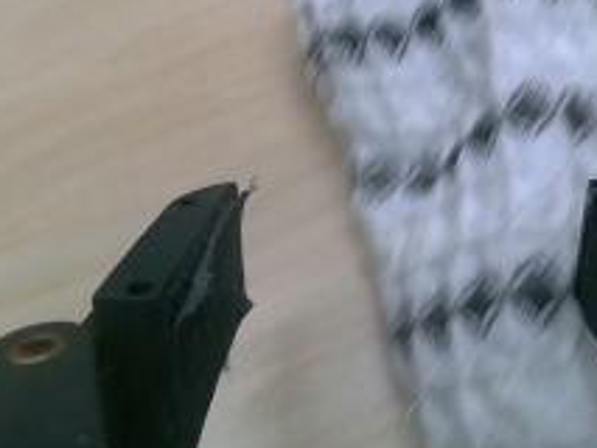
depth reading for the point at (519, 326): 105 mm
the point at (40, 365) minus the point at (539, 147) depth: -54 mm
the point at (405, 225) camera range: 138 mm
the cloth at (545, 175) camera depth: 119 mm
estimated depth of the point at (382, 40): 151 mm
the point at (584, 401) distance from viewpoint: 96 mm
